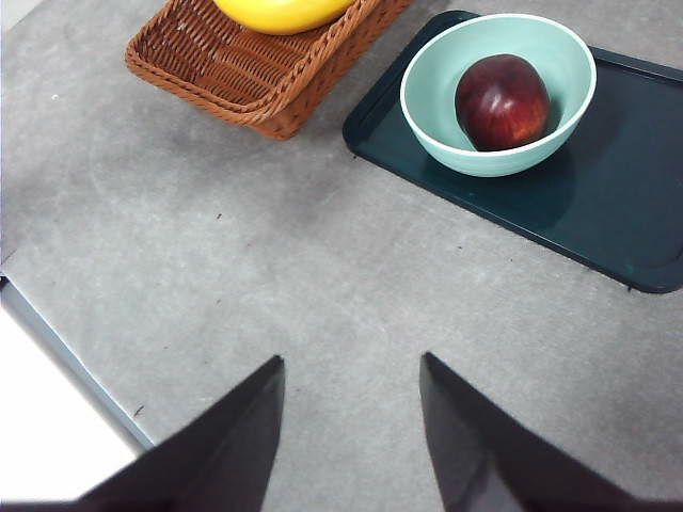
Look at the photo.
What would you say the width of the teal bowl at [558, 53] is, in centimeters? About 11.6 cm.
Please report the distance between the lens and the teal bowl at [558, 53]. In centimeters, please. Close to 31.8 cm.
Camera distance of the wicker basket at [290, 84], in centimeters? Somewhere near 35.4 cm.
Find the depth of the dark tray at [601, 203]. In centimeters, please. Its depth is about 31.4 cm.
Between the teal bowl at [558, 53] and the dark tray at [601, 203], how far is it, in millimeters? Just about 102 mm.
